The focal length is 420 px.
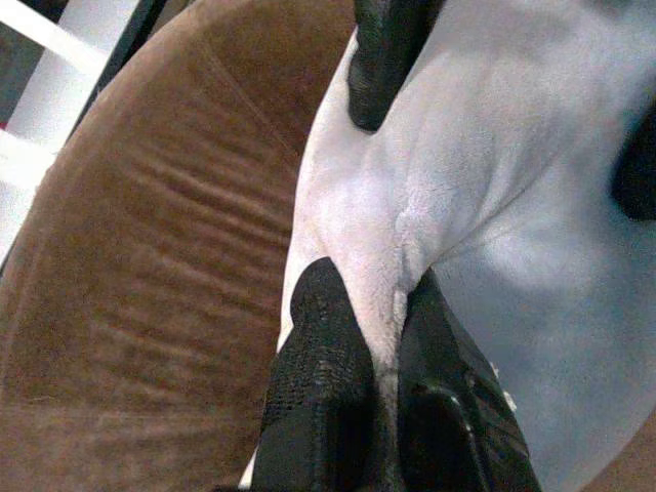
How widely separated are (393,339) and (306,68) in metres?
0.41

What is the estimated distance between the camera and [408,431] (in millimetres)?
61

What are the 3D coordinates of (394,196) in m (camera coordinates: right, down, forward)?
(0.011, -0.009, 0.075)

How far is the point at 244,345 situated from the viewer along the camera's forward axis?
556mm

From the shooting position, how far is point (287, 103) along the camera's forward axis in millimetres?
449

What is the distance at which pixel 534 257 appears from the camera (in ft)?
0.33

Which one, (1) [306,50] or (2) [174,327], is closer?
(1) [306,50]

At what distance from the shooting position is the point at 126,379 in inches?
19.75

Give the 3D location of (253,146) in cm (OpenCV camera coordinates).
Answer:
(-9.2, -11.4, 47.8)

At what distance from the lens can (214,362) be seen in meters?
0.54

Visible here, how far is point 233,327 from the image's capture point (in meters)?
0.54

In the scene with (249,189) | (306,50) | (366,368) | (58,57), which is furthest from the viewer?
(58,57)

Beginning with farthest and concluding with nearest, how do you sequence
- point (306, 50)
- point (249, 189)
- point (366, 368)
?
1. point (249, 189)
2. point (306, 50)
3. point (366, 368)

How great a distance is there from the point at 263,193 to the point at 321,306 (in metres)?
0.45

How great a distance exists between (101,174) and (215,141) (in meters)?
0.14

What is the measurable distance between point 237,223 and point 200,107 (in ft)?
0.46

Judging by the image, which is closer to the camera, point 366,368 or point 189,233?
point 366,368

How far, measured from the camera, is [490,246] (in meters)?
0.10

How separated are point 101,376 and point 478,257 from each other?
0.53m

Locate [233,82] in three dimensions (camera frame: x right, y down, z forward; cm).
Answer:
(-10.9, -17.6, 45.0)

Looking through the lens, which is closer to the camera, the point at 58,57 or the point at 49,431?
the point at 49,431

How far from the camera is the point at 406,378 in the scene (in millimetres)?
62

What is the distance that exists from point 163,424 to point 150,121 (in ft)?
1.20
